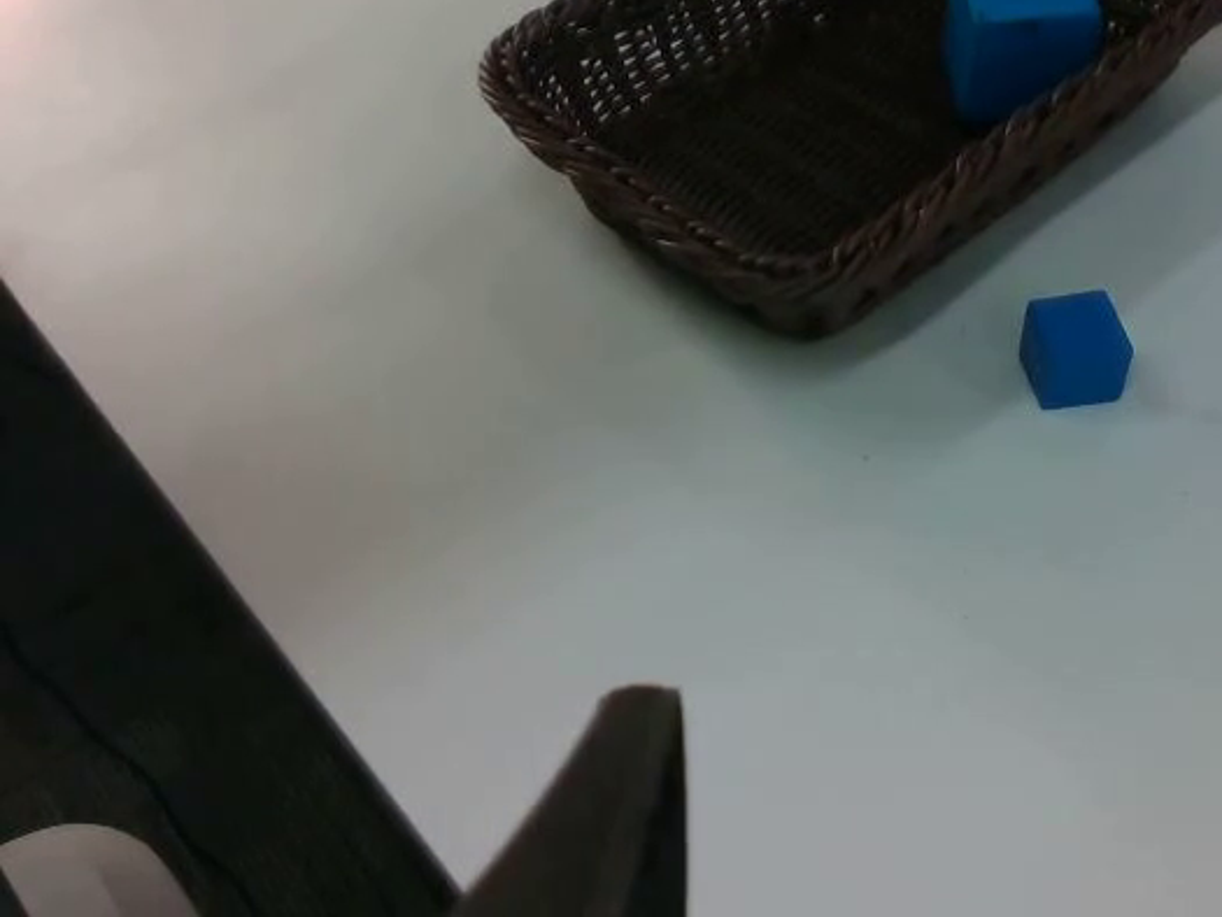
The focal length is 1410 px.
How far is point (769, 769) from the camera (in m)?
0.417
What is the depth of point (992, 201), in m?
0.534
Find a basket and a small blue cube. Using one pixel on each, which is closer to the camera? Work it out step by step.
Basket: pixel (736, 91), depth ≈ 60.6 cm
Small blue cube: pixel (1074, 345), depth ≈ 48.2 cm
Depths: 48.2 < 60.6
Closer to the camera: small blue cube
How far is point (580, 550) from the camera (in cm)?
47.3
